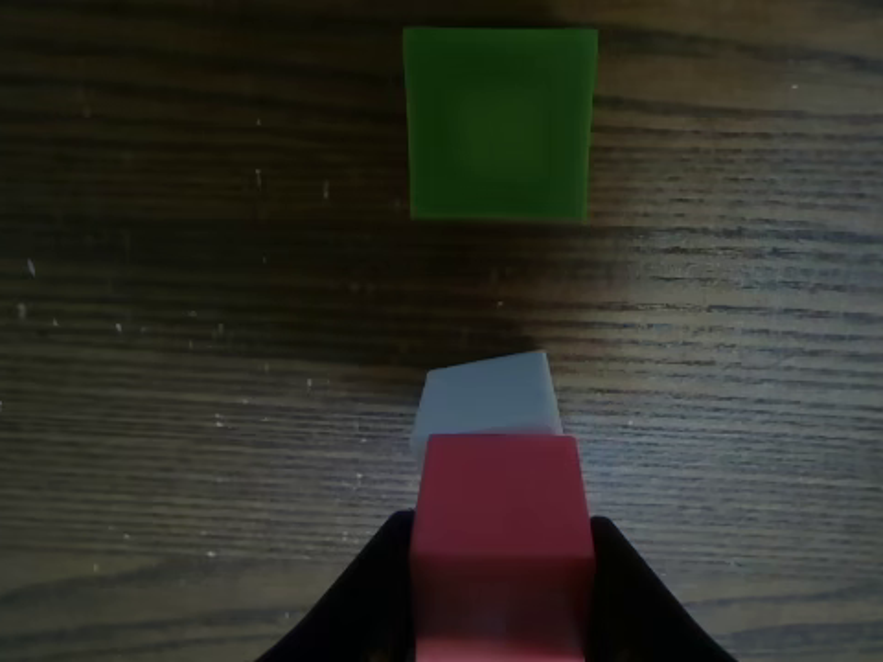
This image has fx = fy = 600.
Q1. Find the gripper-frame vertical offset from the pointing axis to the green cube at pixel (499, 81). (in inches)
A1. Go 2.7in up.

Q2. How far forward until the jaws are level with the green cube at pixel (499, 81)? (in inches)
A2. Approximately 0.6in.

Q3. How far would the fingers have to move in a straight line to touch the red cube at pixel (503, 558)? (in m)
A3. About 0.018m from the red cube at pixel (503, 558).

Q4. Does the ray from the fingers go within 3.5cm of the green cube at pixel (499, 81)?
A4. Nope

